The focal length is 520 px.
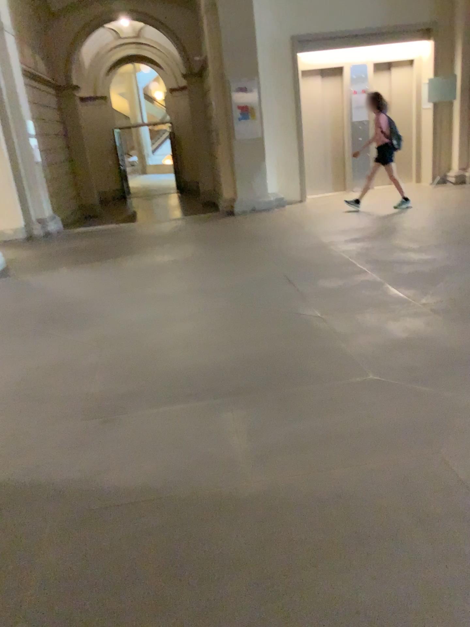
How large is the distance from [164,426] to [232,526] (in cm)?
82

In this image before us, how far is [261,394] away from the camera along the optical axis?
283 cm

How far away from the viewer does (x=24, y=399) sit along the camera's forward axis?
303 cm

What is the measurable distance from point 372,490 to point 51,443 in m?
1.53

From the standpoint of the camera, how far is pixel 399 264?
485 centimetres

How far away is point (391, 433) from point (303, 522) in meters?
0.67

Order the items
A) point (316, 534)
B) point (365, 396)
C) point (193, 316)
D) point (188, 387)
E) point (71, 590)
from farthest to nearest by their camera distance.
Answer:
point (193, 316) → point (188, 387) → point (365, 396) → point (316, 534) → point (71, 590)

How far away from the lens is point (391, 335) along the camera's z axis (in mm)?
3350

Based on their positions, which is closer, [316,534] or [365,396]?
[316,534]

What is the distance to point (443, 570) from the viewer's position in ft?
5.31

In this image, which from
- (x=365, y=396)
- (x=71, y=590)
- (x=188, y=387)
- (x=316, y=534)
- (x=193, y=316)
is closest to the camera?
(x=71, y=590)

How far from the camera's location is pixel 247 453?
7.60ft

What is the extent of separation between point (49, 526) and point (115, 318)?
239cm

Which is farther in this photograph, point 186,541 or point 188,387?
point 188,387

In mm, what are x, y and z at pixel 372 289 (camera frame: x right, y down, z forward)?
(1139, -145, 4277)

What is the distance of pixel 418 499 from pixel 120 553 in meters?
1.10

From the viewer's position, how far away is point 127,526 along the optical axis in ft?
6.41

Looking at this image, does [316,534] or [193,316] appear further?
[193,316]

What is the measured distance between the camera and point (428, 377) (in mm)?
2785

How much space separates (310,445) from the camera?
2.32 meters

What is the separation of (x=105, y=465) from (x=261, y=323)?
1.78 m

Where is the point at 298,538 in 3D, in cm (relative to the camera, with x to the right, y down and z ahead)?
(23, 81, 181)

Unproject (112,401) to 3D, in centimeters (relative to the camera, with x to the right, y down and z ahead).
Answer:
(-68, 53, 290)
